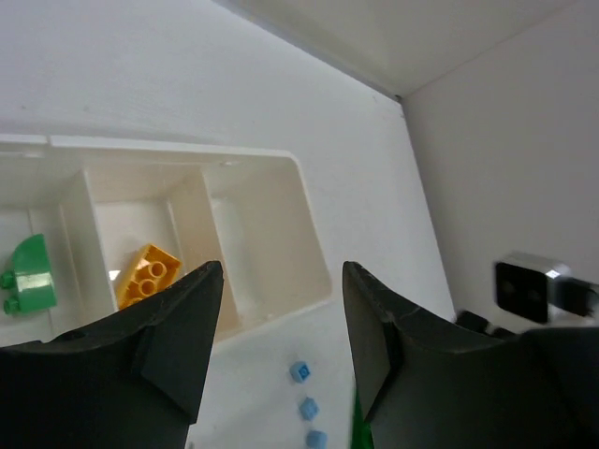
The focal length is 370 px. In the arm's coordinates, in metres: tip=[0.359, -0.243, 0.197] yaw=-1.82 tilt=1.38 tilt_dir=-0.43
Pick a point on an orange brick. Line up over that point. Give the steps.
Orange brick: pixel (148, 273)
Going straight down, the gripper lands at: (121, 328)
Error right in the image ≈ 0.005 m
Error up in the image ≈ 0.038 m
Image right, in the arm's axes = (cos(yaw), sin(yaw)) = (cos(-1.82), sin(-1.82)) = (-0.247, -0.969)
Image up, in the arm's axes = (-sin(yaw), cos(yaw)) = (0.969, -0.247)
Move = error right × image right + error up × image up = 0.005 × (-0.247, -0.969) + 0.038 × (0.969, -0.247) = (0.036, -0.014) m
Target = tip + move = (0.359, -0.243) + (0.036, -0.014) = (0.395, -0.257) m
Distance to move = √(0.036² + (-0.014)²) = 0.039 m
Already lined up (within 0.02 m)? 0.039 ≥ 0.02, so no
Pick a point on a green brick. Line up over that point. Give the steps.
Green brick: pixel (30, 276)
Going straight down, the gripper lands at: (121, 328)
Error right in the image ≈ -0.069 m
Error up in the image ≈ 0.020 m
Image right, in the arm's axes = (cos(yaw), sin(yaw)) = (cos(-1.82), sin(-1.82)) = (-0.247, -0.969)
Image up, in the arm's axes = (-sin(yaw), cos(yaw)) = (0.969, -0.247)
Move = error right × image right + error up × image up = -0.069 × (-0.247, -0.969) + 0.020 × (0.969, -0.247) = (0.036, 0.062) m
Target = tip + move = (0.359, -0.243) + (0.036, 0.062) = (0.395, -0.181) m
Distance to move = √(0.036² + 0.062²) = 0.072 m
Already lined up (within 0.02 m)? 0.072 ≥ 0.02, so no
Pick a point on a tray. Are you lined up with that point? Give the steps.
Tray: pixel (168, 148)
Going straight down, the gripper lands at: (121, 328)
Error right in the image ≈ -0.020 m, ignoring height (the point only appears right of the landing spot because of the viewpoint)
Error up in the image ≈ 0.105 m
Image right, in the arm's axes = (cos(yaw), sin(yaw)) = (cos(-1.82), sin(-1.82)) = (-0.247, -0.969)
Image up, in the arm's axes = (-sin(yaw), cos(yaw)) = (0.969, -0.247)
Move = error right × image right + error up × image up = -0.020 × (-0.247, -0.969) + 0.105 × (0.969, -0.247) = (0.107, -0.007) m
Target = tip + move = (0.359, -0.243) + (0.107, -0.007) = (0.466, -0.250) m
Distance to move = √(0.107² + (-0.007)²) = 0.107 m
Lined up (within 0.02 m)? 0.107 ≥ 0.02, so no
